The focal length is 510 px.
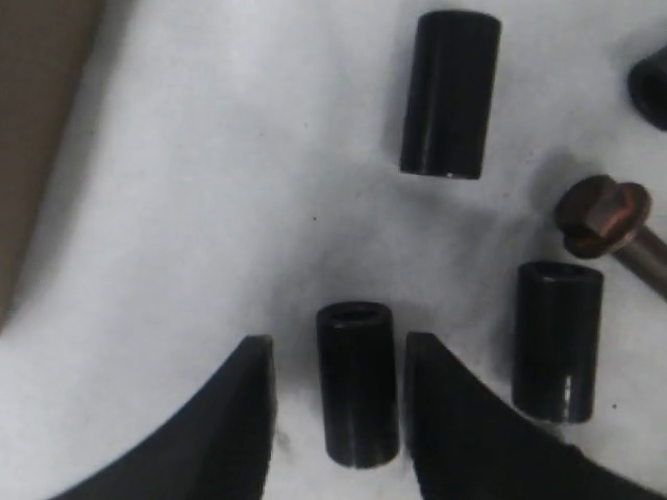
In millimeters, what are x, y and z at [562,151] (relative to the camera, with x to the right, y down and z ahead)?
(55, -19, 121)

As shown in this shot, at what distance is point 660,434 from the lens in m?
0.13

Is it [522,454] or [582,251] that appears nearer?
[522,454]

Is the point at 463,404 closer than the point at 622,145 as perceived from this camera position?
Yes

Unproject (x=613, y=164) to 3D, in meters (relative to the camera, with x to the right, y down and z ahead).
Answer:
(0.068, -0.016, 0.121)

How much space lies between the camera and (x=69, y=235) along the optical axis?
0.397 feet

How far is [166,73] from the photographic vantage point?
4.55 inches

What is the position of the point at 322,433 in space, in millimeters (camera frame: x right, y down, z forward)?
(-1, 52, 131)

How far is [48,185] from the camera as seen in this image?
11.9 centimetres

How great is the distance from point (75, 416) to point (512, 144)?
0.12 metres

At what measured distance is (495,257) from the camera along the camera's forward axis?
0.12 m

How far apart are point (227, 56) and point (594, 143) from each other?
0.286 ft

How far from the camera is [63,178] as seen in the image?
0.390 ft

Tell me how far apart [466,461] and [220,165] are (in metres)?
0.08

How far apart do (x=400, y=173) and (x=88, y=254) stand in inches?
3.01

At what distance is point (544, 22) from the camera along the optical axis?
116mm

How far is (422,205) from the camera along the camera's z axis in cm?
12.2

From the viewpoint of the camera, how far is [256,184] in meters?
0.12

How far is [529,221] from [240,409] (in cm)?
8.1

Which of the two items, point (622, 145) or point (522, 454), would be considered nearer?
point (522, 454)

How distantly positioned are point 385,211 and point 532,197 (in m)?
0.04
